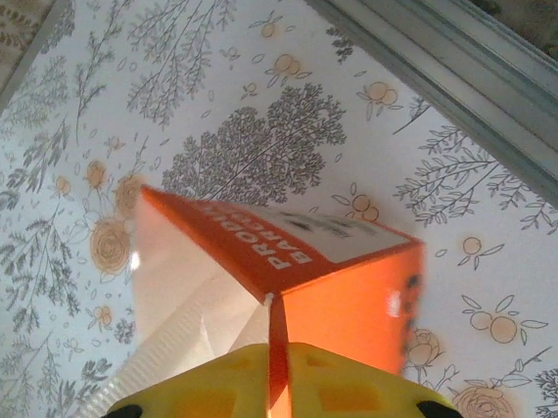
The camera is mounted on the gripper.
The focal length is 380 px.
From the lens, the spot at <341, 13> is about 21.9 cm away.
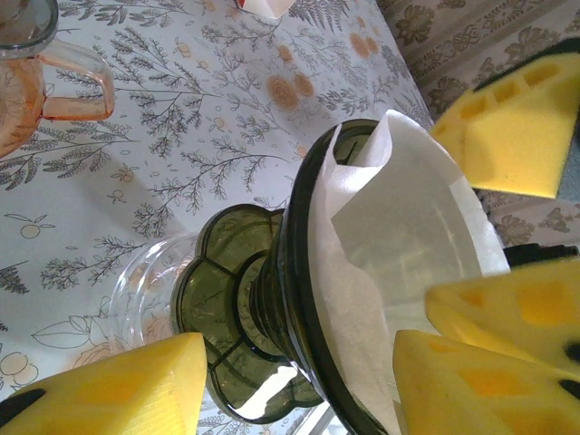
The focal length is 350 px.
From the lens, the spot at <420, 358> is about 7.5 cm away.
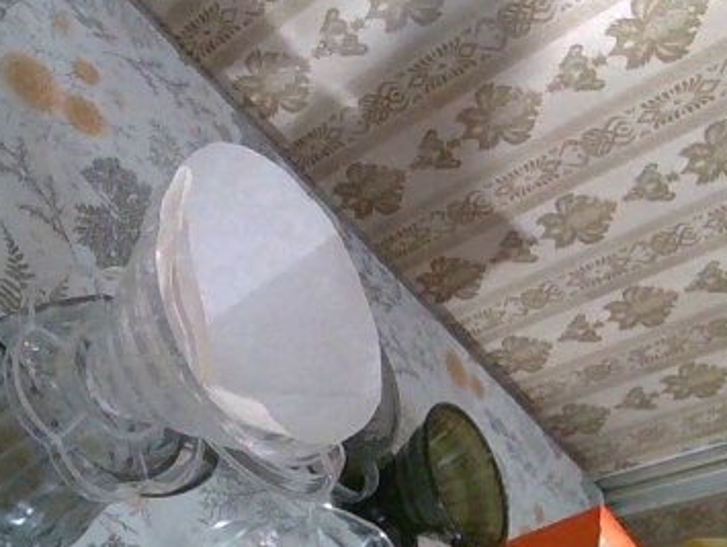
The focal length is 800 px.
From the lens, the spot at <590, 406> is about 97.3 cm away.
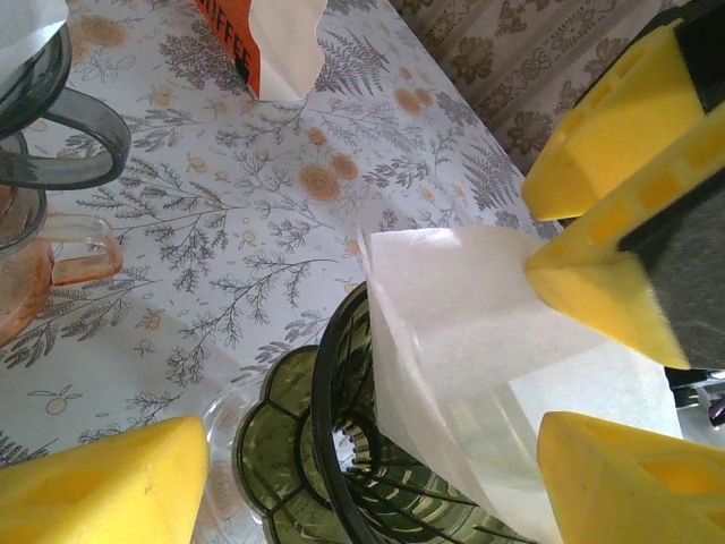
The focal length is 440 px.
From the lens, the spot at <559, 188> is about 15.2 cm away.
